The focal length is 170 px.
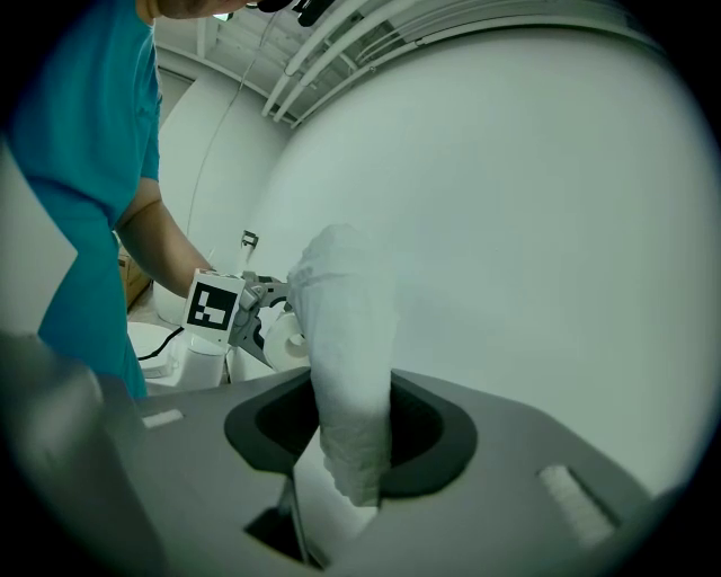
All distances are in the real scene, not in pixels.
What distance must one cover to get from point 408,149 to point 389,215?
0.221 m

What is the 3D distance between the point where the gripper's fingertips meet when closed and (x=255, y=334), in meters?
0.194

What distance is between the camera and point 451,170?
0.291 meters

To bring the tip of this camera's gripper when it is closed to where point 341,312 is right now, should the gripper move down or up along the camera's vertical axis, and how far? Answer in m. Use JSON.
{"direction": "up", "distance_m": 0.038}

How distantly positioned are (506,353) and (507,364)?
0.052ft

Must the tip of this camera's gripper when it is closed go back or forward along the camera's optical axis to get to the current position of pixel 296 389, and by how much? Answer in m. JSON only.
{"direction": "back", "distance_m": 0.027}

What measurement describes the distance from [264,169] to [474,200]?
240.7 cm

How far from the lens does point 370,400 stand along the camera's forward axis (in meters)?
0.082

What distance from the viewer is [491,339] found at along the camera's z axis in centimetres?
19.8

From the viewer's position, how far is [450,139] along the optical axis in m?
0.303

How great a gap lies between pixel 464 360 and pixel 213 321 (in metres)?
0.346

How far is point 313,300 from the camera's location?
93 mm

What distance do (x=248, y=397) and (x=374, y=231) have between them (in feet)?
1.285

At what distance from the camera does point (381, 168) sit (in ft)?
1.428

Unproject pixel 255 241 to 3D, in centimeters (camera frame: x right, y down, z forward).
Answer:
(-78.4, -33.3, 115.7)

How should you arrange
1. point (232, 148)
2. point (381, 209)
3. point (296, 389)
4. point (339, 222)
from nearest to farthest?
point (296, 389) < point (381, 209) < point (339, 222) < point (232, 148)

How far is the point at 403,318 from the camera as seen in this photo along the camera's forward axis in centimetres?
29.8

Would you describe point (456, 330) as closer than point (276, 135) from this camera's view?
Yes

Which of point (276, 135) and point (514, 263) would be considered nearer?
point (514, 263)

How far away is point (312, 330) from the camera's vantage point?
0.301 ft

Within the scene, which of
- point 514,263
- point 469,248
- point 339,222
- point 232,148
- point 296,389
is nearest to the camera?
point 296,389

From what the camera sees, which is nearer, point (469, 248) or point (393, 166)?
point (469, 248)

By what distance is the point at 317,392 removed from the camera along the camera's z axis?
0.291ft

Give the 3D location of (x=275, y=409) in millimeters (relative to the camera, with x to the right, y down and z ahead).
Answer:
(-39, 58, 64)

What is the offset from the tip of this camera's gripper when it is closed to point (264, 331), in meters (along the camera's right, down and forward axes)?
(-0.423, 0.160, 0.598)

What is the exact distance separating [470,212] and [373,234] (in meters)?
0.215

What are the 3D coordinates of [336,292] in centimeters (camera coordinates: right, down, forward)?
(-1.2, 0.4, 9.1)
